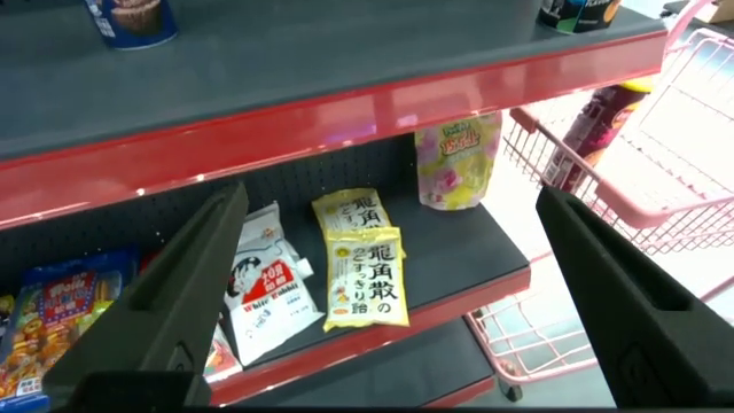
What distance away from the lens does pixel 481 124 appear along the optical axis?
2.208 ft

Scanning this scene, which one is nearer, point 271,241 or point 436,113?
point 436,113

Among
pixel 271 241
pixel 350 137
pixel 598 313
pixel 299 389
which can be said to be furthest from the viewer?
pixel 299 389

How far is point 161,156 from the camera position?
9.84 inches

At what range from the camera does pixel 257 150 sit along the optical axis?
26.8 cm

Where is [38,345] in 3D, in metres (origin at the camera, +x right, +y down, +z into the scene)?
(-0.459, 0.184, 0.526)

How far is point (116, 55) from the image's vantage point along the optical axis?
0.327 m

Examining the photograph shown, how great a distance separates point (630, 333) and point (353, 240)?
1.934 feet

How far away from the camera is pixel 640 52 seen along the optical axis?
0.353 m

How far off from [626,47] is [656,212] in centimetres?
22.0

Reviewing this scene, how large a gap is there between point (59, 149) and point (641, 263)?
0.301 m

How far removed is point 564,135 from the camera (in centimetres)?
58.8

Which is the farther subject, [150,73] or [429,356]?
[429,356]

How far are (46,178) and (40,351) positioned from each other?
437mm

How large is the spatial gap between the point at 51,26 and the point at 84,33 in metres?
0.049

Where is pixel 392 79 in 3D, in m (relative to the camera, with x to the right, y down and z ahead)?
(0.020, -0.102, 0.284)

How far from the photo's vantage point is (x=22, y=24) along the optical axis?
0.386 meters

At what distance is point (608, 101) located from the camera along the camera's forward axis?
52.4cm

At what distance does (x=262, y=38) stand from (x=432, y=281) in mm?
455

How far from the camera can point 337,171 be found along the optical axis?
718 millimetres

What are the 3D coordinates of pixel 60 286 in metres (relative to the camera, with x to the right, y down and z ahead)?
(-0.481, 0.113, 0.588)

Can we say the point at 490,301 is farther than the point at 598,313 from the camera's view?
Yes

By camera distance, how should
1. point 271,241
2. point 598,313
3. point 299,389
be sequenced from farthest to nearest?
point 299,389 > point 271,241 > point 598,313
